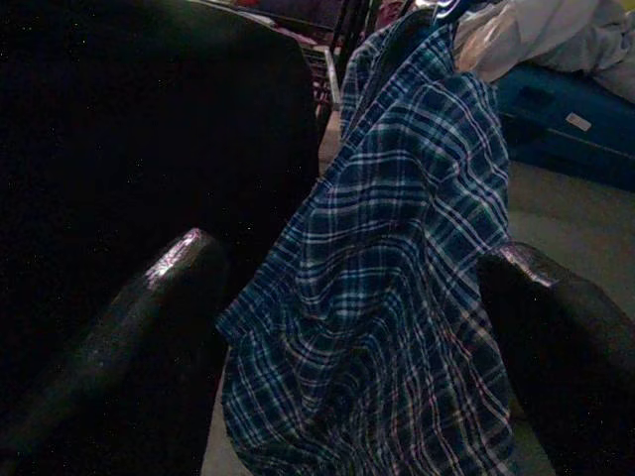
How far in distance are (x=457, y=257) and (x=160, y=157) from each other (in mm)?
182

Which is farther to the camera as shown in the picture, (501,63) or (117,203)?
(501,63)

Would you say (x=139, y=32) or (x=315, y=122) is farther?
(x=315, y=122)

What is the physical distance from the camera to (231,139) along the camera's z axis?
0.942ft

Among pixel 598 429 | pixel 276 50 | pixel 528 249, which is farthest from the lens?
pixel 276 50

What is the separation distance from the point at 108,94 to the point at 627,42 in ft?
2.58

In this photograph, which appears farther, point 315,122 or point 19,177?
point 315,122

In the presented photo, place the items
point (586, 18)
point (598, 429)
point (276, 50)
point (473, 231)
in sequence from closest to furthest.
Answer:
point (598, 429) < point (473, 231) < point (276, 50) < point (586, 18)

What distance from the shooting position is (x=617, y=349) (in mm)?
62

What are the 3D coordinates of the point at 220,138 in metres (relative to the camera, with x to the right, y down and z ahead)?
(-0.066, -0.065, 0.278)

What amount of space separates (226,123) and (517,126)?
596 millimetres

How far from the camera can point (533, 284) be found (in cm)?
8.0

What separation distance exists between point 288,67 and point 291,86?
15mm

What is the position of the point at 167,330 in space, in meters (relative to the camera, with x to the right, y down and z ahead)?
(-0.026, 0.017, 0.071)

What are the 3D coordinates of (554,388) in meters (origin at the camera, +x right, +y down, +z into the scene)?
(0.044, 0.029, 0.073)

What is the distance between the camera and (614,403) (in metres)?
0.06

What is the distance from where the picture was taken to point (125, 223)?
0.25 meters

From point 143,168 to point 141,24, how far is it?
7.8 cm

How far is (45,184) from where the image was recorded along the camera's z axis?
202mm

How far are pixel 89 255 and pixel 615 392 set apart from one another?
0.833 feet

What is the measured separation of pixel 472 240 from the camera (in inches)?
7.23

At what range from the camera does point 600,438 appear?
0.06 m

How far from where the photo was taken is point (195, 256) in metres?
0.09
